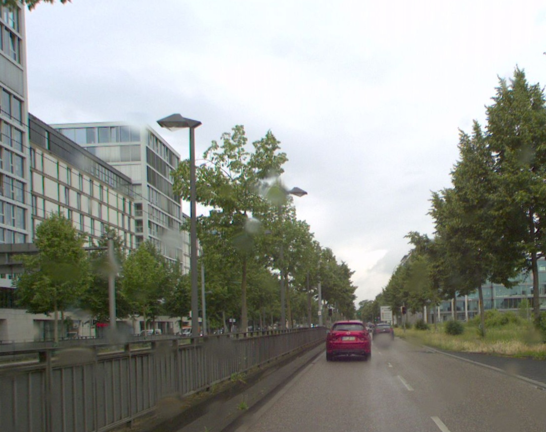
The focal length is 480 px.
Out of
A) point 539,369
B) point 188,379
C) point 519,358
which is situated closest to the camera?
point 188,379

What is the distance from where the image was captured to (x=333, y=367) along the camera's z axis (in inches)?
636

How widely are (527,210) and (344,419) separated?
19.6 metres

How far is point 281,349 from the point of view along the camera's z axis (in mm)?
15815

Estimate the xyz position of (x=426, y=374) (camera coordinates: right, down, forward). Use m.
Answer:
(4.38, 4.38, 12.74)

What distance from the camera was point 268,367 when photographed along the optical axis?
12663 mm

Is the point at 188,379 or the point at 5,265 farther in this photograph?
the point at 5,265

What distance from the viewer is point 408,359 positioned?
1876 centimetres

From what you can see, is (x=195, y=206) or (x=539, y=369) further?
(x=539, y=369)

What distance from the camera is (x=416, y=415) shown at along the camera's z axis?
712 cm

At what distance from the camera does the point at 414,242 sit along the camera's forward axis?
3279cm

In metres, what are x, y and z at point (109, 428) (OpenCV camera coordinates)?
(-1.64, 2.12, 4.91)

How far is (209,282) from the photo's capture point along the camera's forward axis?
175ft

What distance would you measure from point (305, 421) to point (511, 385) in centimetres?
594

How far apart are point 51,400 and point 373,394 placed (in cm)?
719

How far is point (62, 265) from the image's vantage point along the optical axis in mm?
26126

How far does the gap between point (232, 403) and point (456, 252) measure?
27879 mm

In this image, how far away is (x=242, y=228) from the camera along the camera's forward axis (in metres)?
12.7

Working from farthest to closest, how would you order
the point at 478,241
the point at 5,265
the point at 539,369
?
the point at 5,265 → the point at 478,241 → the point at 539,369

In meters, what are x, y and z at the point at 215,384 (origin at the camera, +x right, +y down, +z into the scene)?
(-1.03, 3.01, 8.63)

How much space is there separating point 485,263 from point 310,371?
18463 millimetres

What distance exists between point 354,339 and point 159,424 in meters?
13.1
